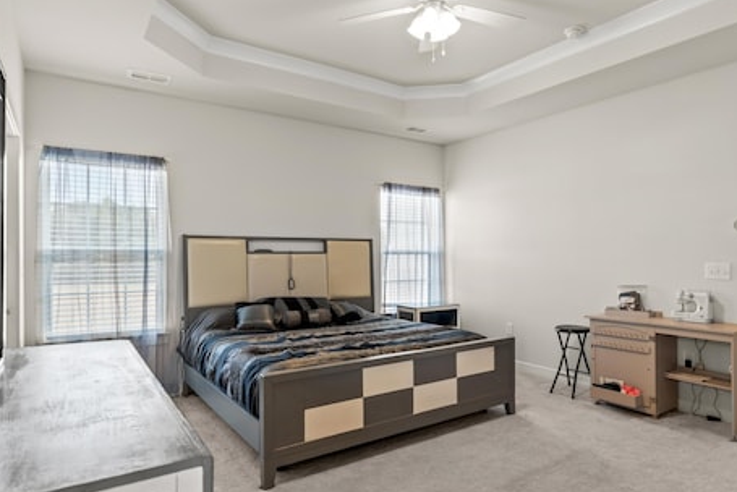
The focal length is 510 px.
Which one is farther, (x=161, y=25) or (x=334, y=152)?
(x=334, y=152)

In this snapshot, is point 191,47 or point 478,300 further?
point 478,300

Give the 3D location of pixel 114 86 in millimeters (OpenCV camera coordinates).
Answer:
(-2156, -1369, 4693)

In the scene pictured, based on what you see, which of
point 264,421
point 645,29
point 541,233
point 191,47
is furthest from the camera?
point 541,233

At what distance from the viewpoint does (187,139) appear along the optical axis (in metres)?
5.00

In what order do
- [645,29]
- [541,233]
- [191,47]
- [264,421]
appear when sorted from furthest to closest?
[541,233] → [191,47] → [645,29] → [264,421]

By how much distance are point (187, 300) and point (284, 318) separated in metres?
0.91

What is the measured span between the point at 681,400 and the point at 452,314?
2739 mm

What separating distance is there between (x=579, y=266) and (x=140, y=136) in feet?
13.9

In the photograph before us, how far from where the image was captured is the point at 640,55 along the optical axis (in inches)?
140

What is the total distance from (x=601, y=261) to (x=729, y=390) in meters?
1.53

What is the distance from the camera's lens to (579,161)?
4.85 m

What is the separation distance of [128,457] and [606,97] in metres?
4.72

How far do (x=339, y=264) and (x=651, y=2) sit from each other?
3.72m

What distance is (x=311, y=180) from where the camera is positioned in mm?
5641

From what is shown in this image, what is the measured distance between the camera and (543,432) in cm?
354

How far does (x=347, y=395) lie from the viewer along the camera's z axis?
3232 mm

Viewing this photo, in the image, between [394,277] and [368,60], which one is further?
[394,277]

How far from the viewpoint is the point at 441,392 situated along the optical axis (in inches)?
143

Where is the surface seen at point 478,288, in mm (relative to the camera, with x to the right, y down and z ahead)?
(1341, 518, 6102)

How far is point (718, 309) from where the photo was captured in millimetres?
3716

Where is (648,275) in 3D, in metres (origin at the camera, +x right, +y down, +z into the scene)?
(2.43, 0.26, 4.23)

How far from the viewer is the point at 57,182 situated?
446cm
